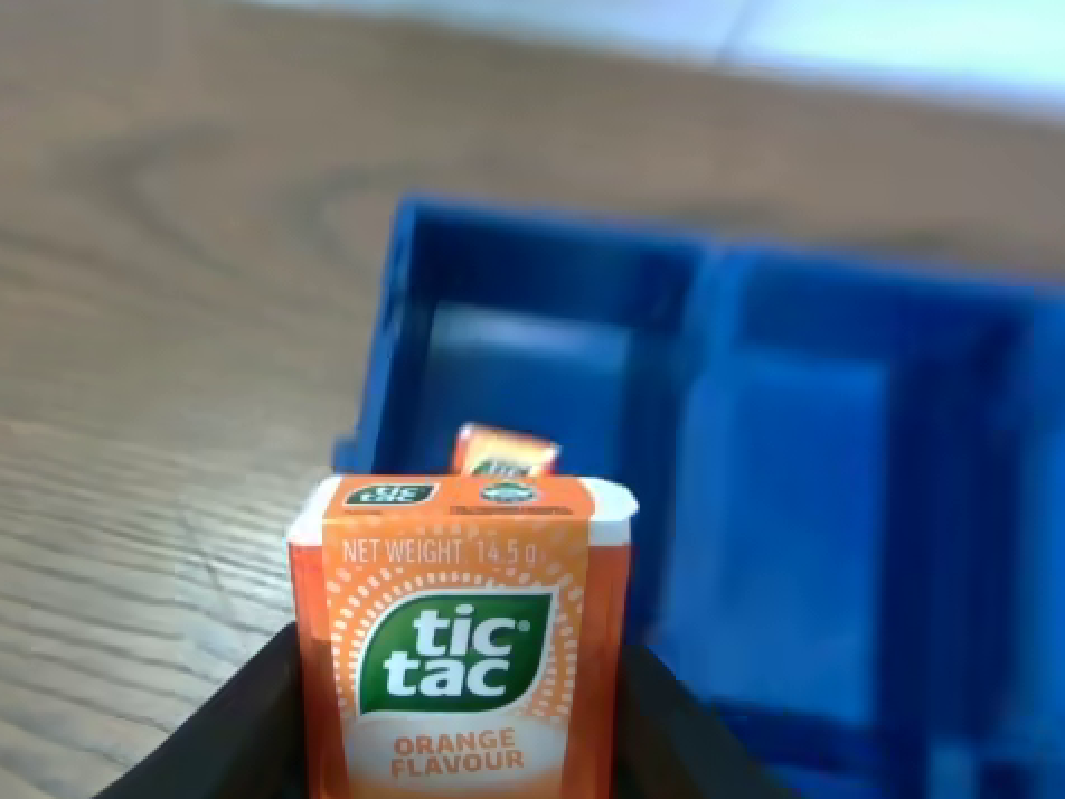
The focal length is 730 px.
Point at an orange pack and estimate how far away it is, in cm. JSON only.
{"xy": [457, 569], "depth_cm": 7.8}
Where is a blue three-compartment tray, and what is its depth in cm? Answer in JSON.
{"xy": [880, 433], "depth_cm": 29.2}
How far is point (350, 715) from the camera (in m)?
0.082
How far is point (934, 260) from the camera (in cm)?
31.6
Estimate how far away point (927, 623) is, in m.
0.258
